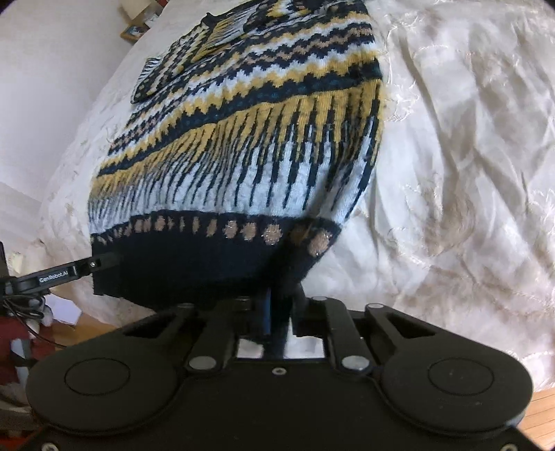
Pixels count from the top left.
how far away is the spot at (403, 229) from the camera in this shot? 0.121 metres.
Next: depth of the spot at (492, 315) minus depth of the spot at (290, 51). -0.076 metres.
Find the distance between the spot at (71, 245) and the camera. 0.336 metres.
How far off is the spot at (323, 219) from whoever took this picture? 0.129 metres.
